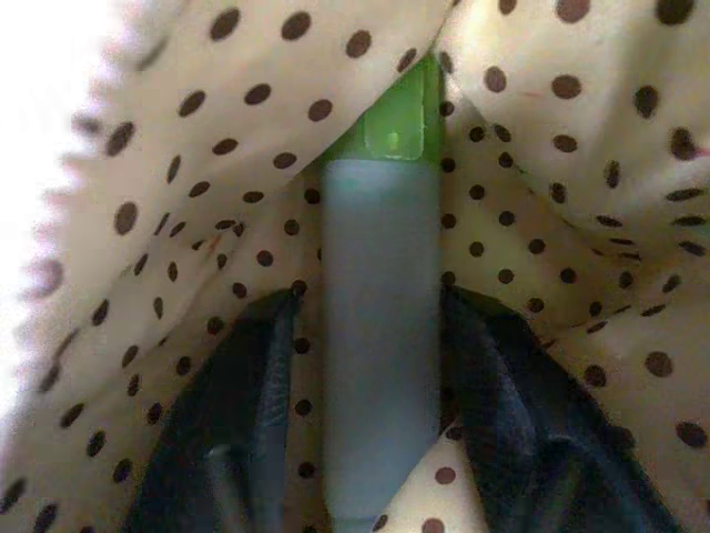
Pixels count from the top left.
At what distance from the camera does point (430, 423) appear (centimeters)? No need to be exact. approximately 9 centimeters
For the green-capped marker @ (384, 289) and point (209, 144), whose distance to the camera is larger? the green-capped marker @ (384, 289)
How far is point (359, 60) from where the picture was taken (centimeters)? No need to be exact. approximately 7 centimeters
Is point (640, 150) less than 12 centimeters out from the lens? yes
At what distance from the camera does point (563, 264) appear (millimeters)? approximately 99 millimeters
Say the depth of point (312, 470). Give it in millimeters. approximately 97 millimeters
